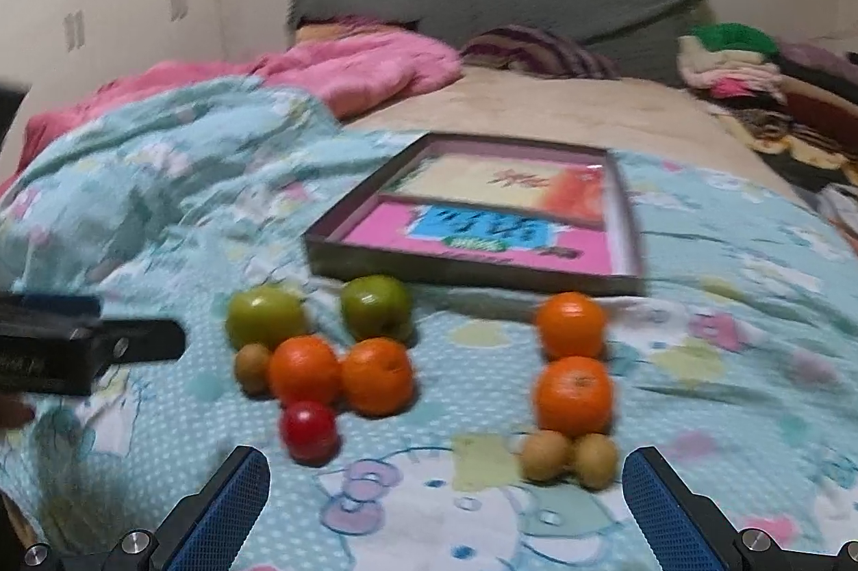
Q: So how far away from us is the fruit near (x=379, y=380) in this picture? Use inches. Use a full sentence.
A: From the lens, the fruit near (x=379, y=380) is about 7.7 inches away.
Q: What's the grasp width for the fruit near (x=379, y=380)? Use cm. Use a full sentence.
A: The estimated width of the fruit near (x=379, y=380) is 3.5 centimeters.
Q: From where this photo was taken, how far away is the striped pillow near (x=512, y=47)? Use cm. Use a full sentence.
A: The striped pillow near (x=512, y=47) lies at roughly 132.8 centimeters from the camera.
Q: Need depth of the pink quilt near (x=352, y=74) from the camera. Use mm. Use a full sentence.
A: The pink quilt near (x=352, y=74) has a depth from the camera of 733 millimeters.
